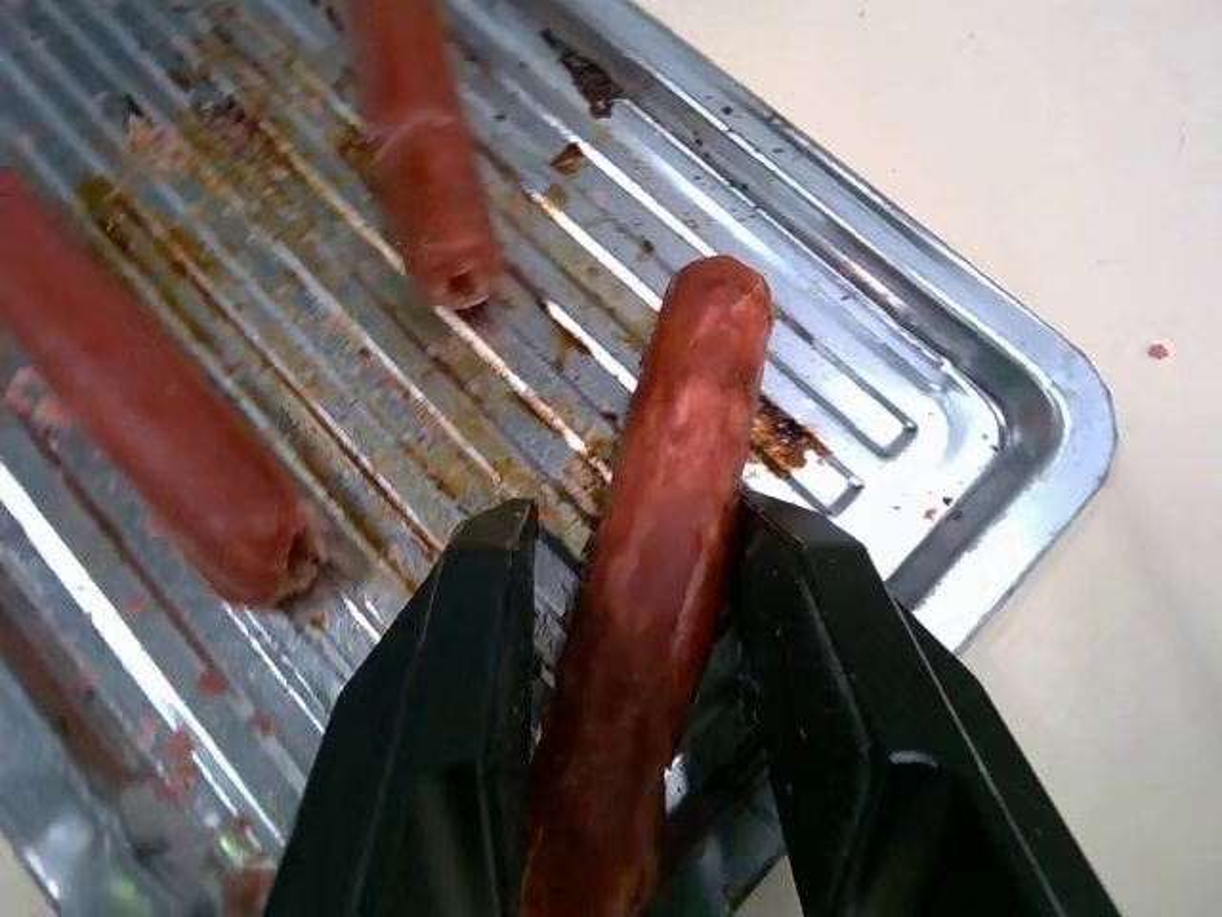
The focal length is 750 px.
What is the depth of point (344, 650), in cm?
10.6
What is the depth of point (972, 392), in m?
0.116
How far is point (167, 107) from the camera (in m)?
0.140
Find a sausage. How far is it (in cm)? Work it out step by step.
Pixel: (659, 514)
Endpoints: (584, 576), (718, 609)
Apparent span = √((718 - 584)² + (609 - 576)²) = 138 px
True span ≈ 1.6 cm
Distance from the camera = focal length · true span / apparent span = 750 · 1.6 / 138 = 8.7 cm
